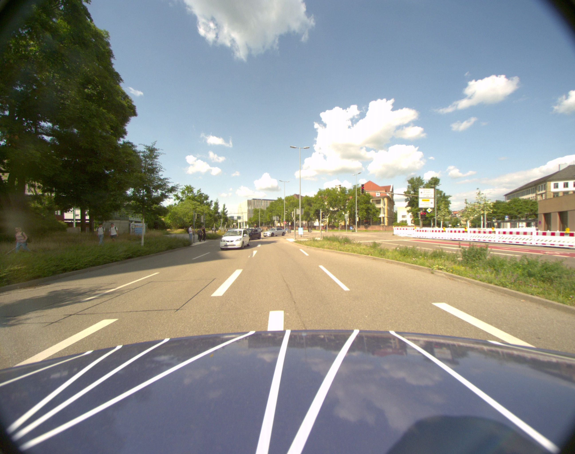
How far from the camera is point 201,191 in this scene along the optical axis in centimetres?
6702

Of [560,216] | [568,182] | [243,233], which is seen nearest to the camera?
[243,233]

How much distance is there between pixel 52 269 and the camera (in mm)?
6960

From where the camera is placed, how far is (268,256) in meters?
11.5

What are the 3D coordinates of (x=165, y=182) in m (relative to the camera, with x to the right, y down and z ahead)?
(-7.99, -3.00, 13.12)

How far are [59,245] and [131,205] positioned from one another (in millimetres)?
7246

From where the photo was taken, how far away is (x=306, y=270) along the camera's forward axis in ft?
25.1

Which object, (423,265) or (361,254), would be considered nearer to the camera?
(423,265)

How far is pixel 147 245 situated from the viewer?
13.3 meters

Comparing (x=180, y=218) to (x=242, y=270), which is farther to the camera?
(x=180, y=218)

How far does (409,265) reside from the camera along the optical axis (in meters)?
7.30

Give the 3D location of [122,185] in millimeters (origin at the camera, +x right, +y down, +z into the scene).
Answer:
(-12179, -3186, 14771)

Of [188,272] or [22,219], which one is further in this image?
[22,219]

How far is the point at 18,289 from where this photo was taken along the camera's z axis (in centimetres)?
580

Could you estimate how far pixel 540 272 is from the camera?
499cm

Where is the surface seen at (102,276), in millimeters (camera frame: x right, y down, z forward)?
(-7131, 1795, 7741)

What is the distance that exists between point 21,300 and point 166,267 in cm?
415

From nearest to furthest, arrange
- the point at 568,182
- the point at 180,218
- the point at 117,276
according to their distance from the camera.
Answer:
the point at 117,276
the point at 180,218
the point at 568,182

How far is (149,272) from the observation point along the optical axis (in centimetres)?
804

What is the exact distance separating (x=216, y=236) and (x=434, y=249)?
24.5 meters

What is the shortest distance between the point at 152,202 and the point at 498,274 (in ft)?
51.7

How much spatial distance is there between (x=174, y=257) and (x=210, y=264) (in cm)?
421

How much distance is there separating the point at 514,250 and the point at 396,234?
1932 cm
